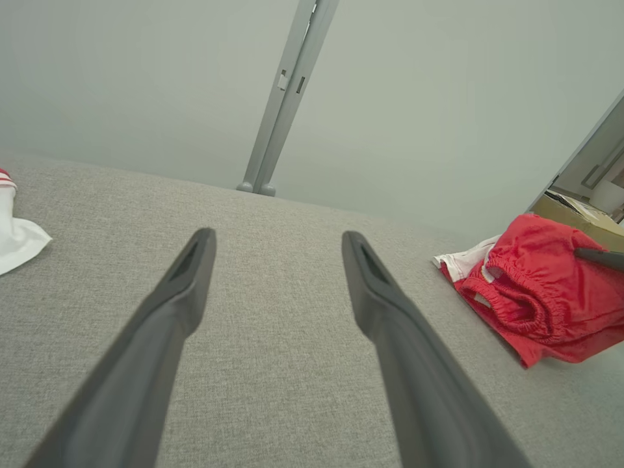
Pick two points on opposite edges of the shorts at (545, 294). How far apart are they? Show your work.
Physical size: about 14.0 cm
Edges: (499, 335), (600, 246)
Apparent size = sqrt((600 - 499)^2 + (335 - 246)^2) = 135 px
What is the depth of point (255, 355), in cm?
20.6
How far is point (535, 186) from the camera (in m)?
0.871
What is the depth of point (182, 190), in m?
0.354
